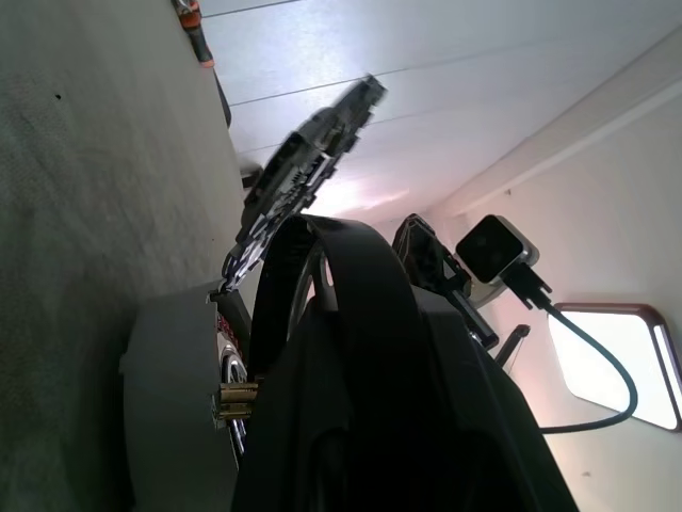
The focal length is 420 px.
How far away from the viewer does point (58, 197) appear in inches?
4.43

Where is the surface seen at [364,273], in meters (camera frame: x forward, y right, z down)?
(0.077, 0.005, 0.003)

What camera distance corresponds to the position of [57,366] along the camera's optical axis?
96 millimetres

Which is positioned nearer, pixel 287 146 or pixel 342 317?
pixel 342 317

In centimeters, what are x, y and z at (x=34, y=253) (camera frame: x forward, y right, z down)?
(9.7, -7.1, -0.1)

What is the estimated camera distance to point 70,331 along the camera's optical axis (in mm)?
105

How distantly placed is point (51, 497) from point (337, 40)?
1155 mm

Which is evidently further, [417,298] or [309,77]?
[309,77]

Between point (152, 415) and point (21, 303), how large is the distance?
43 millimetres

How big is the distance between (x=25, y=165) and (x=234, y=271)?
0.237 ft

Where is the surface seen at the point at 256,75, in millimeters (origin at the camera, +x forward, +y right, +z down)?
(1130, -221, -498)

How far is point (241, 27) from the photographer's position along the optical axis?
968mm

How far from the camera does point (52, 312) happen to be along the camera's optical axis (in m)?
0.099

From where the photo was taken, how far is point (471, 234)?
340 mm

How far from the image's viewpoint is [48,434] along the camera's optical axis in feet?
0.286

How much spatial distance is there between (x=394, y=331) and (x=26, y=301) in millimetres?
80

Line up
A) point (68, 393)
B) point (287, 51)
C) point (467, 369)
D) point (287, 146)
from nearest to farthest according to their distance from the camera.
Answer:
point (467, 369), point (68, 393), point (287, 146), point (287, 51)

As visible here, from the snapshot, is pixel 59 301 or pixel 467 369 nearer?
pixel 467 369

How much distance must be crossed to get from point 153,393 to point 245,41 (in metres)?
1.073

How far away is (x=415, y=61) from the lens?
119.3 cm

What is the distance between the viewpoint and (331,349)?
0.227 feet

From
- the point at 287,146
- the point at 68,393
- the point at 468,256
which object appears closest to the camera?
the point at 68,393
